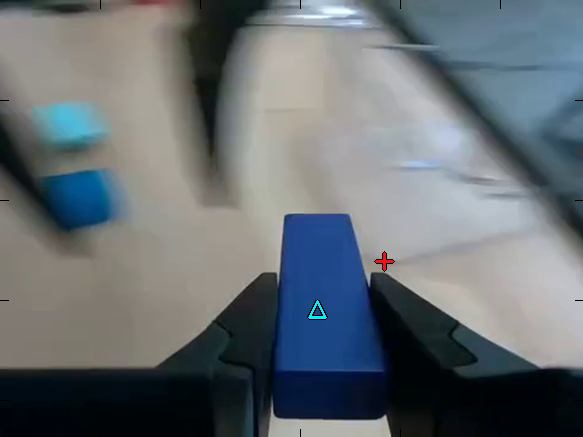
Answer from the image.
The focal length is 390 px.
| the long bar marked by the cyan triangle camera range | 9cm |
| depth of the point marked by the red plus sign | 30cm |
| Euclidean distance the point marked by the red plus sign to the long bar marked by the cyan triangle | 22cm |
